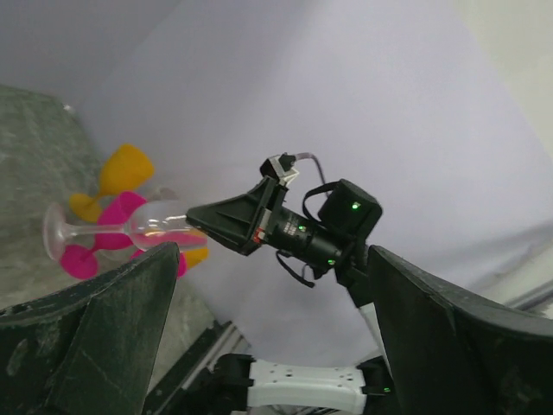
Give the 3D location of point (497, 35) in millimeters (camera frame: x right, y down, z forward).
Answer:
(480, -377, 725)

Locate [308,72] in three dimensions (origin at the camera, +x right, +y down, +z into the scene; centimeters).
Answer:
(7.6, -31.6, 77.5)

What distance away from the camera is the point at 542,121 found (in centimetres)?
74.3

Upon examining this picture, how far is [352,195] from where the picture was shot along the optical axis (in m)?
0.424

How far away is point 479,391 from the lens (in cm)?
7.2

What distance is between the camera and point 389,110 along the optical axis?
763mm

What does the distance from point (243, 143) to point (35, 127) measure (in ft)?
1.494

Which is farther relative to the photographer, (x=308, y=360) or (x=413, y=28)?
(x=308, y=360)

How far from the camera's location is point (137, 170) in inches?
26.06

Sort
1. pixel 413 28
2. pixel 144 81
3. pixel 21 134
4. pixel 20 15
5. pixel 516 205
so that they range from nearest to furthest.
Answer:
pixel 20 15
pixel 21 134
pixel 413 28
pixel 516 205
pixel 144 81

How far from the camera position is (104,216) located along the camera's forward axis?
1.811 feet

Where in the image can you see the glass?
[130,229]

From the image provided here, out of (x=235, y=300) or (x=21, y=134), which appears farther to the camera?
(x=235, y=300)

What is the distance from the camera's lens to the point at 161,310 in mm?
141

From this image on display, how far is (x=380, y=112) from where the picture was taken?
0.766 meters

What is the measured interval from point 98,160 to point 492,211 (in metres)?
0.967

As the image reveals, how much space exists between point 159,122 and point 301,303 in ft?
1.914

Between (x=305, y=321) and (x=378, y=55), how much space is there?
65.3 centimetres
